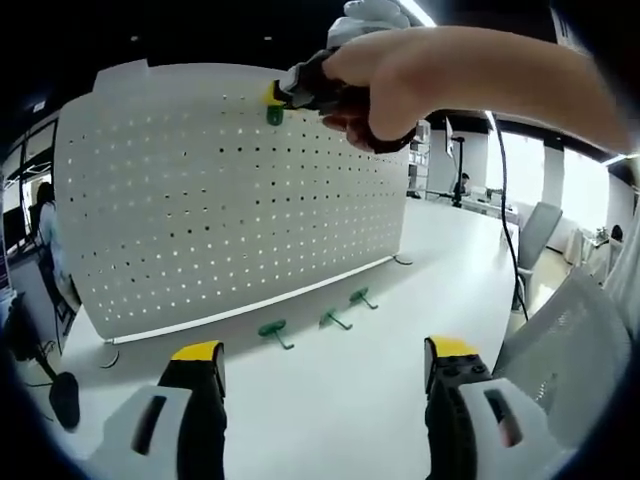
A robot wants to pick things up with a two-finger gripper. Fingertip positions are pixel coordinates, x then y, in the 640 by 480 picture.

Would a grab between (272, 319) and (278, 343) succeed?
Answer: Yes

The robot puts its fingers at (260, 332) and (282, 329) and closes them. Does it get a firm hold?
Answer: No

